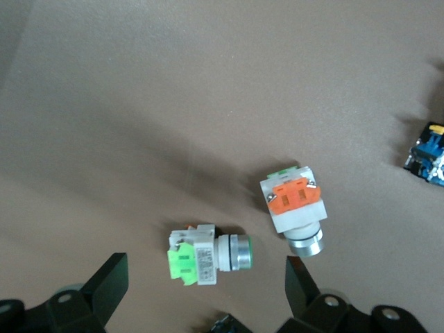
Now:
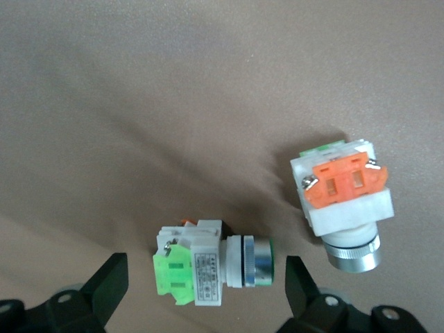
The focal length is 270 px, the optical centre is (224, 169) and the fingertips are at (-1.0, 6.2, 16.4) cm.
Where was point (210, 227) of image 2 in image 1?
[206, 229]
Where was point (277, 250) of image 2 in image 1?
[254, 244]
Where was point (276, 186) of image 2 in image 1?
[251, 198]
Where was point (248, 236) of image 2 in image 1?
[234, 234]
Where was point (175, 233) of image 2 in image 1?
[181, 235]
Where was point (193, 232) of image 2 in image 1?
[195, 233]
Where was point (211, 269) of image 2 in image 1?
[208, 259]
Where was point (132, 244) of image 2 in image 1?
[150, 243]
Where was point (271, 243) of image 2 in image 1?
[249, 238]
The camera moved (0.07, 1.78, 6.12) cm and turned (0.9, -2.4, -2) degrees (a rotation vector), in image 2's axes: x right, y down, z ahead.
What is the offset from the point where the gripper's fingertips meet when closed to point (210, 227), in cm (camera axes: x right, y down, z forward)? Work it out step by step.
Match in image 1: (206, 229)
Lens distortion: small
With the camera's turn undone = (206, 229) rotated by (-0.9, 2.4, 2) degrees = (215, 233)
Shift in y = 233 - 227 = 6 px, too small to triangulate
Depth: about 15.2 cm
Right of the camera = (x - centre x) * depth / focal length = (210 - 224) * 15.2 / 270 = -0.8 cm
Down from the camera = (y - centre y) * depth / focal length = (227 - 169) * 15.2 / 270 = 3.3 cm
Offset = (right, down, depth) - fingertips = (-0.8, 3.3, 15.2) - (-1.0, 6.2, 16.4) = (0.2, -2.9, -1.2) cm
Between the fingers? no
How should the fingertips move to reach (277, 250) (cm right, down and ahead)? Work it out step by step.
Match in image 1: (254, 244)
Lens distortion: small
With the camera's turn undone = (254, 244) rotated by (-0.9, 2.4, 2) degrees = (263, 250)
Shift in x = 263 - 277 = -14 px
Pixels from centre = 263 - 224 = 39 px
Depth = (focal length * move right - pixels from centre * move ahead) / shift = (270 * 0.07 - 39 * 6.12) / (-14) = (18.9 - 238.68) / (-14) = -219.78 / (-14) = 15.7 cm
Right of the camera = (x - centre x) * depth / focal length = (277 - 224) * 15.7 / 270 = 3.1 cm
Down from the camera = (y - centre y) * depth / focal length = (250 - 169) * 15.7 / 270 = 4.7 cm
Offset = (right, down, depth) - fingertips = (3.1, 4.7, 15.7) - (-1.0, 6.2, 16.4) = (4.1, -1.5, -0.7) cm
Between the fingers? maybe
